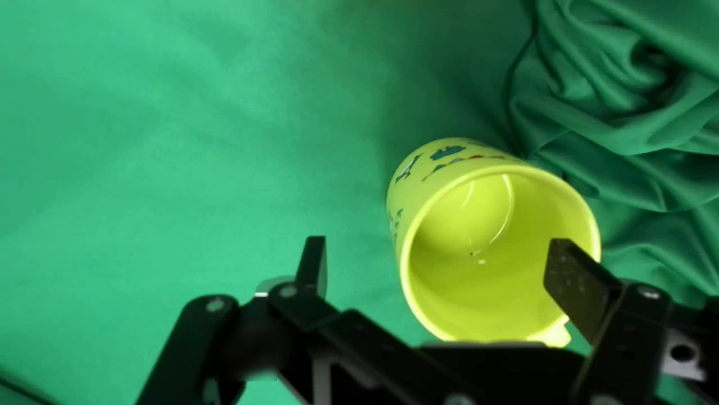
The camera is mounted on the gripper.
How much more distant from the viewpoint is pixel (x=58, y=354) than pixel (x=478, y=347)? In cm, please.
approx. 19.9 cm
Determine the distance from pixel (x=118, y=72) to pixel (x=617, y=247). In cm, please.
approx. 32.3 cm
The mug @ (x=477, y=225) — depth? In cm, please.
approx. 25.4 cm
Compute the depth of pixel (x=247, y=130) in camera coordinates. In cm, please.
approx. 25.2 cm
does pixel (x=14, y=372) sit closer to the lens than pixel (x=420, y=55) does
nope
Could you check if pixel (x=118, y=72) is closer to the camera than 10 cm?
nope
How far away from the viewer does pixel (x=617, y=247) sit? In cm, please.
approx. 26.4 cm
